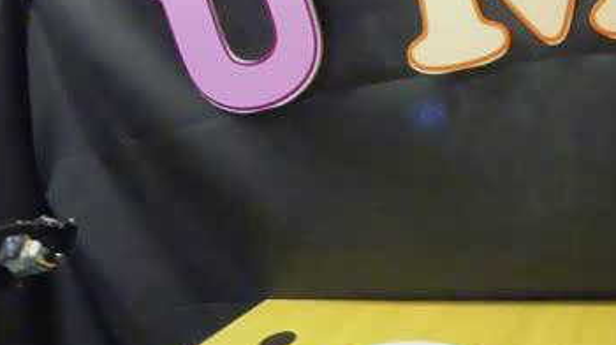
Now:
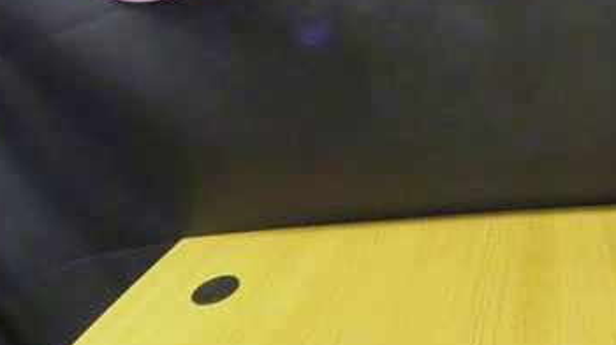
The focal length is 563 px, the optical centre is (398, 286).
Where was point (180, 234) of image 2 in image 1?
[263, 296]
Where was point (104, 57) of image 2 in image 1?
[210, 155]
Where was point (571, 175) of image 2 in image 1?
[558, 270]
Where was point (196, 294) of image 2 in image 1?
[262, 343]
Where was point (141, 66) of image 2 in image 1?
[236, 162]
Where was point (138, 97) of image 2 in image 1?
[234, 189]
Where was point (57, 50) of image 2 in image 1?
[174, 144]
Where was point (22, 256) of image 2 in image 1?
[139, 297]
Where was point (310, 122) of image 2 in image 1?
[358, 219]
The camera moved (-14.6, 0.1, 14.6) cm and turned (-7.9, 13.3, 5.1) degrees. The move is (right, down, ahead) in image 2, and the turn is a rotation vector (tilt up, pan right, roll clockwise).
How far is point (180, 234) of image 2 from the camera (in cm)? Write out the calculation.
Match in image 1: (263, 296)
Lens distortion: too large to triangulate
Depth ≈ 66.5 cm
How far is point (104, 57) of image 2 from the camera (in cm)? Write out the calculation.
Match in image 1: (210, 155)
Lens distortion: too large to triangulate
Depth ≈ 51.9 cm
